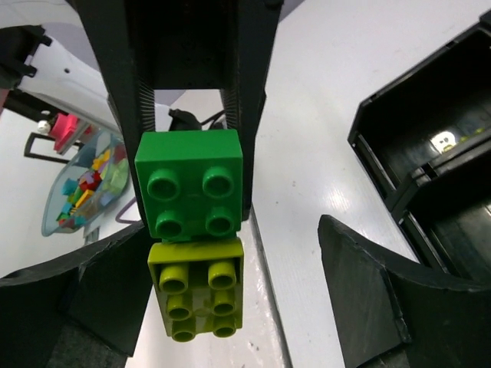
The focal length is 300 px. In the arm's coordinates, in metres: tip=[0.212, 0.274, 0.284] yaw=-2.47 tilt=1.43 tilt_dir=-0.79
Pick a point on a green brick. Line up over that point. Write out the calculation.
Green brick: pixel (189, 192)
Where the gripper would land: (240, 219)
Offset right in the picture ≈ 0.024 m, ignoring height (the point only appears left of the landing spot because of the viewpoint)
Offset up in the picture ≈ -0.015 m, ignoring height (the point only appears above the landing spot because of the viewpoint)
Picture right, in the arm's axes = (cos(yaw), sin(yaw)) = (cos(-2.47), sin(-2.47)) = (-0.783, -0.622)
Picture up, in the arm's axes = (-sin(yaw), cos(yaw)) = (0.622, -0.783)
Move = offset right · picture right + offset up · picture up = 0.024 · (-0.783, -0.622) + (-0.015) · (0.622, -0.783) = (-0.028, -0.003) m
Goal = tip + move = (0.212, 0.274) + (-0.028, -0.003) = (0.184, 0.271) m
Distance to move = √((-0.028)² + (-0.003)²) = 0.028 m
Lined up before the move (within 0.02 m)? 0.028 ≥ 0.02, so no
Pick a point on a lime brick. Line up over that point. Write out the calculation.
Lime brick: pixel (197, 291)
Where the gripper would land: (240, 219)
Offset right in the picture ≈ 0.004 m
Offset up in the picture ≈ -0.039 m
Picture right, in the arm's axes = (cos(yaw), sin(yaw)) = (cos(-2.47), sin(-2.47)) = (-0.783, -0.622)
Picture up, in the arm's axes = (-sin(yaw), cos(yaw)) = (0.622, -0.783)
Move = offset right · picture right + offset up · picture up = 0.004 · (-0.783, -0.622) + (-0.039) · (0.622, -0.783) = (-0.027, 0.028) m
Goal = tip + move = (0.212, 0.274) + (-0.027, 0.028) = (0.185, 0.302) m
Distance to move = √((-0.027)² + 0.028²) = 0.039 m
Lined up before the move (within 0.02 m)? 0.039 ≥ 0.02, so no
